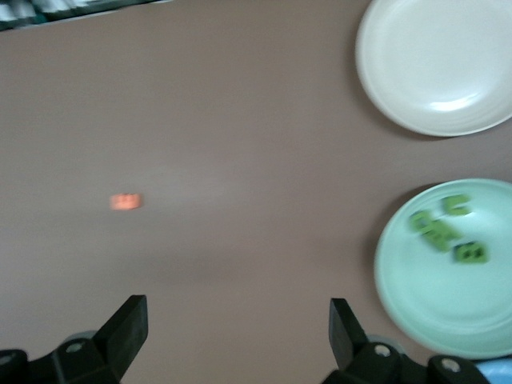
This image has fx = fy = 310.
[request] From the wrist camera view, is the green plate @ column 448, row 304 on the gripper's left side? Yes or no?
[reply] No.
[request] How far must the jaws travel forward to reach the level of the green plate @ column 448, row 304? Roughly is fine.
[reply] Approximately 8 in.
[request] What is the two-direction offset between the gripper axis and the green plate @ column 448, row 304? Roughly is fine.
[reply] 9 in right, 3 in down.
